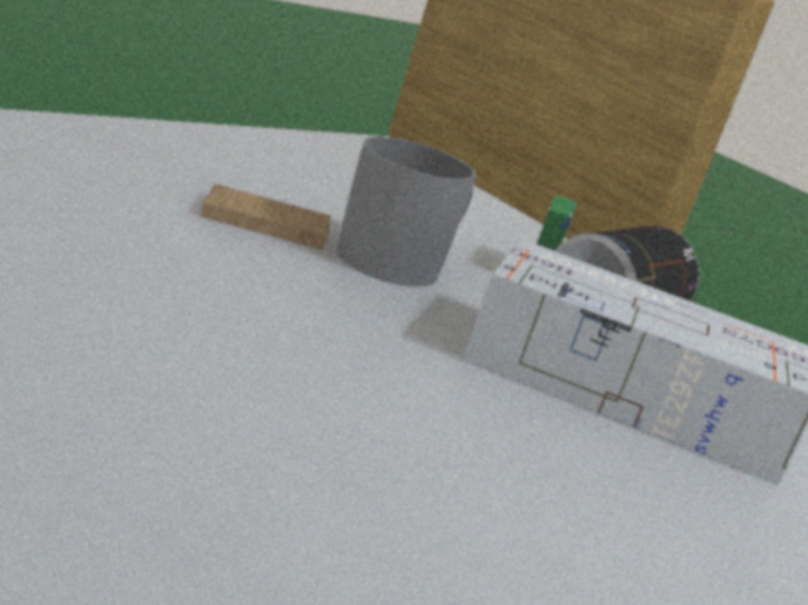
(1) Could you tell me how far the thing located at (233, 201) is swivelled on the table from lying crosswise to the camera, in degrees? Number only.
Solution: 0
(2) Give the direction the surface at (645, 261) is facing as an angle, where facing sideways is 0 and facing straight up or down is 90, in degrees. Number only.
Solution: 49
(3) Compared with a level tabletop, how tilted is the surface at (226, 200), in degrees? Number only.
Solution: 2
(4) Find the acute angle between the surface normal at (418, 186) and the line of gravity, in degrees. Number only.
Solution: 90
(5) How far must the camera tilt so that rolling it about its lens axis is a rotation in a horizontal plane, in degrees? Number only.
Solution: 69
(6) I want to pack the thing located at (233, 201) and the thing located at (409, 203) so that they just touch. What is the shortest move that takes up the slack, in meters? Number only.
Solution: 0.009
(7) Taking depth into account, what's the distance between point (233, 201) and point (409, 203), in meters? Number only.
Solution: 0.140
